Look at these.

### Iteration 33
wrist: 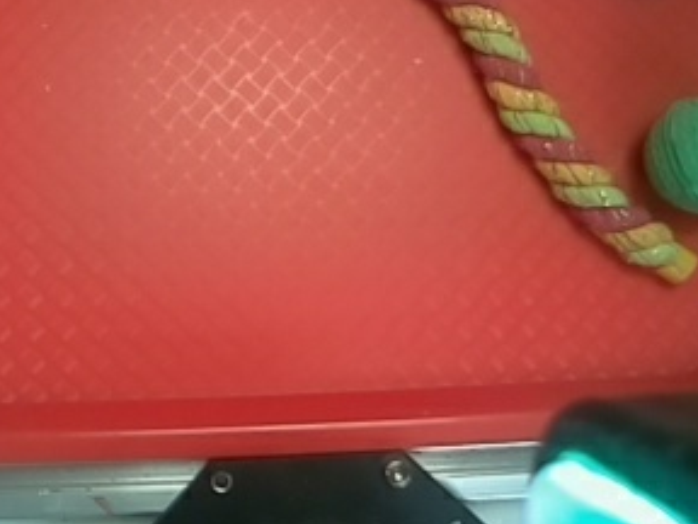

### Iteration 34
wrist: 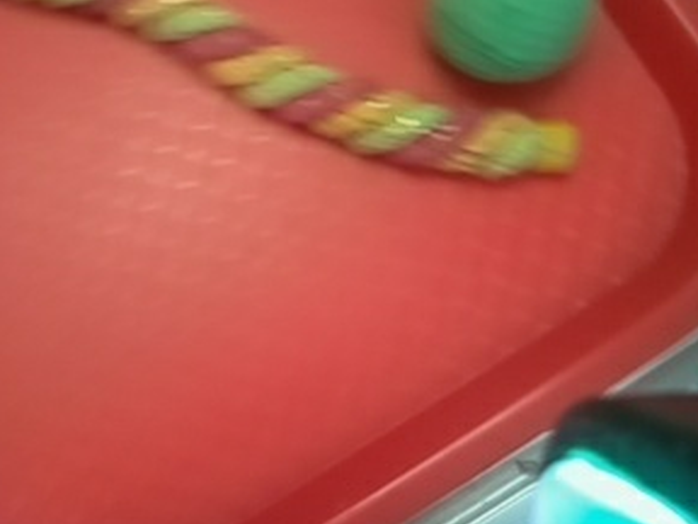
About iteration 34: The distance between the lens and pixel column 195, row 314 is 216mm.
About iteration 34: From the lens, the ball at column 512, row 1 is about 194mm away.
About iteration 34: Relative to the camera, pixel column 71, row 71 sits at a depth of 221mm.
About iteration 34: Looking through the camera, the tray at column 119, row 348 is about 214mm away.
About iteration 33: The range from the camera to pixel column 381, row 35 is 298mm.
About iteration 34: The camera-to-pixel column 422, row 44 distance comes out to 228mm.
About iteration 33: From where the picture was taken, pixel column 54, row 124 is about 278mm away.
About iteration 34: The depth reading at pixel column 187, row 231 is 218mm.
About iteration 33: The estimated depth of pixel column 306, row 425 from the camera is 271mm.
